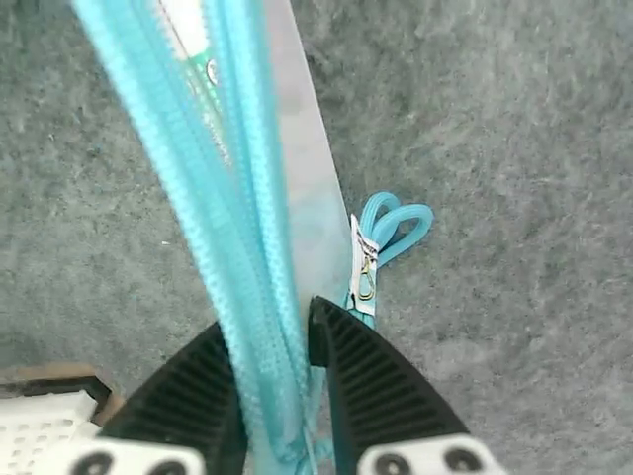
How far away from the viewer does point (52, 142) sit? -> roughly 0.185 metres
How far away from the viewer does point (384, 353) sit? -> roughly 0.107 metres
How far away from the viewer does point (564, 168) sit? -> roughly 0.207 metres
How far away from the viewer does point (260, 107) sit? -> roughly 0.112 metres
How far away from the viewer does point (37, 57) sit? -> roughly 0.173 metres
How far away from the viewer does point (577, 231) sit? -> roughly 0.219 metres
